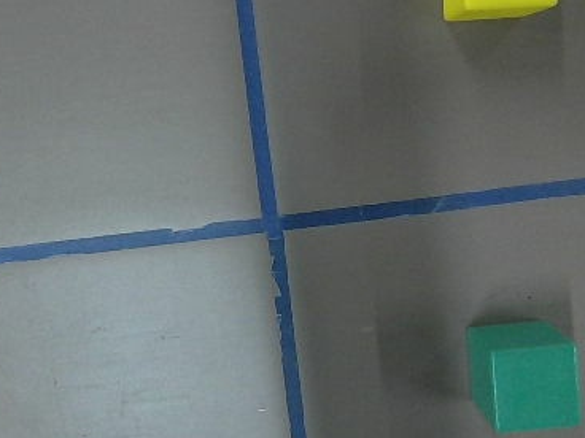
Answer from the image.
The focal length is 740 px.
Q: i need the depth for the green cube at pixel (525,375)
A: 41.6 cm, roughly.
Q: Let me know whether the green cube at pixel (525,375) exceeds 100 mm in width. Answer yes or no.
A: No
